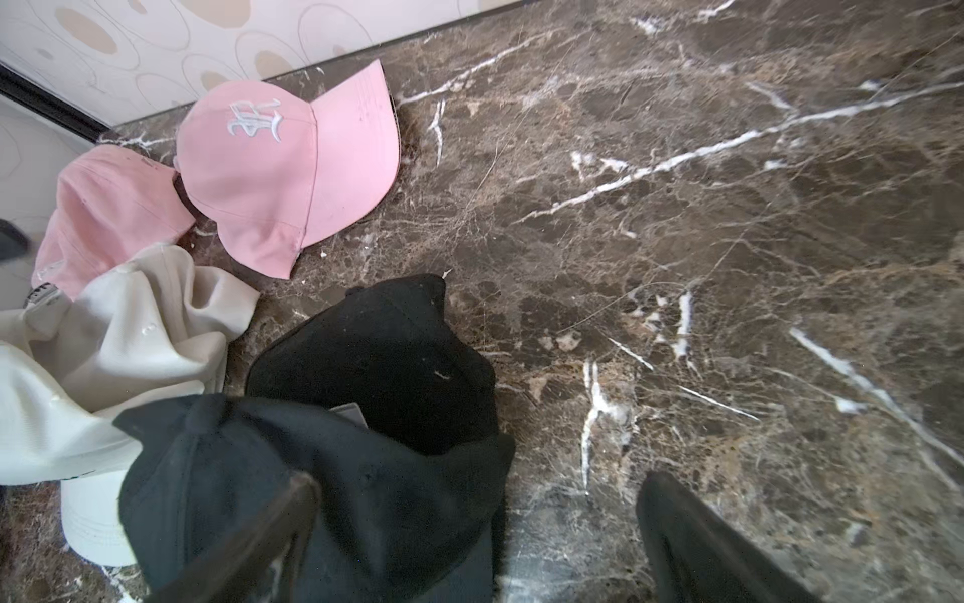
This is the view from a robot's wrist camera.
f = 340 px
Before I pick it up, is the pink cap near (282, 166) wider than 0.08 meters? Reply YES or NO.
YES.
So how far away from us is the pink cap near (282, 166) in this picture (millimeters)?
About 299 millimeters from the camera.
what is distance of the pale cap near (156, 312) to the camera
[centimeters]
Around 26.9 centimeters.
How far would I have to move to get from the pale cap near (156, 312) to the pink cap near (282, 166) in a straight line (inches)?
Around 5.9 inches, point to point.
